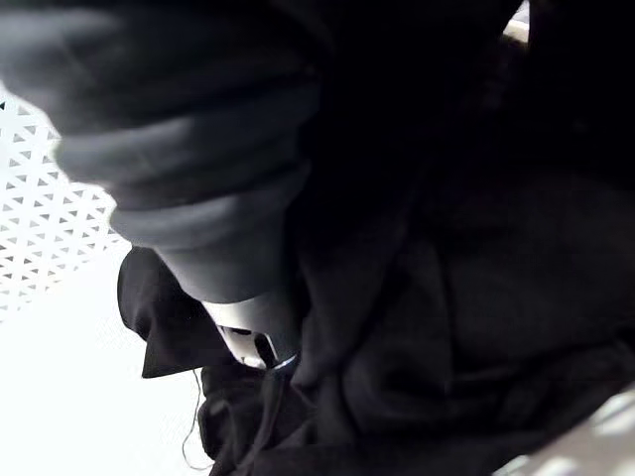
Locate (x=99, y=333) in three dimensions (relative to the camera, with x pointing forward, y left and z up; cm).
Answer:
(20.5, 14.5, -5.8)

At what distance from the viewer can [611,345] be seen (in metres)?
0.067

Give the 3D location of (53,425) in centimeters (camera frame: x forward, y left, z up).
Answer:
(17.9, 15.8, -10.8)

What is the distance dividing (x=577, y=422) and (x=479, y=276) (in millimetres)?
36

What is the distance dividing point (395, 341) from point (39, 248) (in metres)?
0.232

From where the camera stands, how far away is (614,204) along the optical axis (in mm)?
74

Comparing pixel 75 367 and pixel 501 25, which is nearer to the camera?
pixel 501 25

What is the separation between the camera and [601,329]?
70 millimetres

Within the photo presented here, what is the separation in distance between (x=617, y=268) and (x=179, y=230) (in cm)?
10.3

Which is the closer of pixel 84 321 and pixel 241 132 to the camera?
pixel 241 132

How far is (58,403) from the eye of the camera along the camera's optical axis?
7.35 inches

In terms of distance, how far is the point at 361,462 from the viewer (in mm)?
67

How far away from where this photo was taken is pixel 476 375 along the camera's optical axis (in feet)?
0.223

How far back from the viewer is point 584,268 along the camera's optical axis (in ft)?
0.262

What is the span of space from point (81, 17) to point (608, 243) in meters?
0.117

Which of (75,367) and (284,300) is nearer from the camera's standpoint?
(284,300)

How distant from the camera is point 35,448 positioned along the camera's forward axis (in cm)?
17.3
